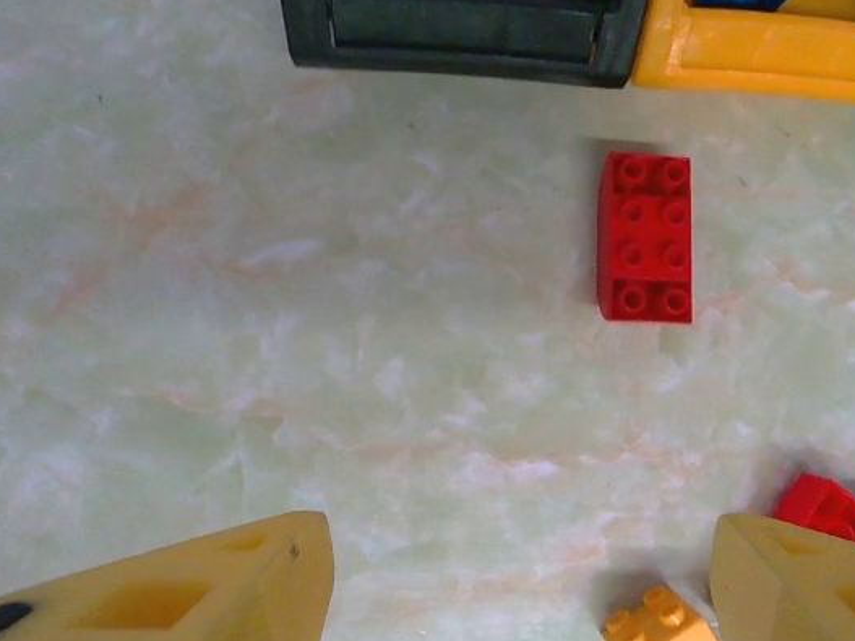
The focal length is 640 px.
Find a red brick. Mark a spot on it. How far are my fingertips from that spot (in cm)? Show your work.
Where the fingertips would meet: pixel (521, 505), depth ≈ 9.5 cm
Red brick: pixel (644, 236), depth ≈ 23.4 cm
Ahead = object depth − fingertip depth = 23.4 − 9.5 = 13.9 cm
Right of the fingertips ≈ 4.7 cm
Down from the fingertips ≈ -5.5 cm
Straight-line distance = √(ahead² + right² + down²) = √(13.9² + 4.7² + (-5.5)²) = 15.7 cm
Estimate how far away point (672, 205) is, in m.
0.234
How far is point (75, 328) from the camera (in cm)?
22.6
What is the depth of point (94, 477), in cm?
22.1
